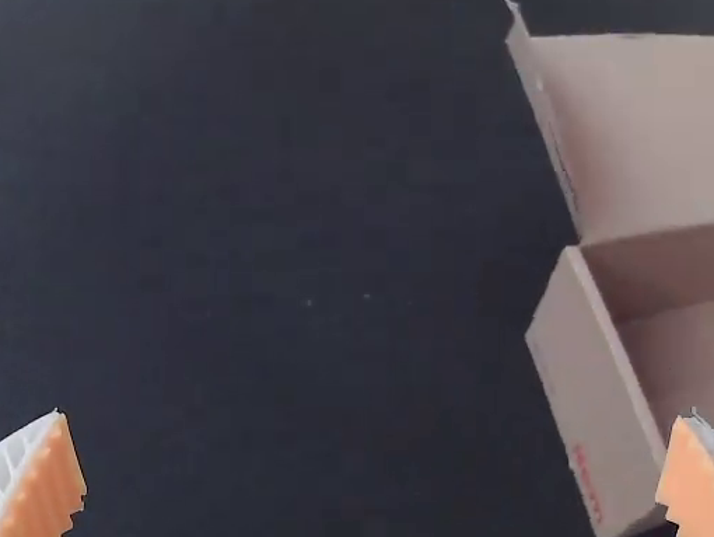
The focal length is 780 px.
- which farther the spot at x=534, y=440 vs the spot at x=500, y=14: the spot at x=500, y=14
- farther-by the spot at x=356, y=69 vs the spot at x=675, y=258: 6.6 in
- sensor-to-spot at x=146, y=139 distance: 19.3 in
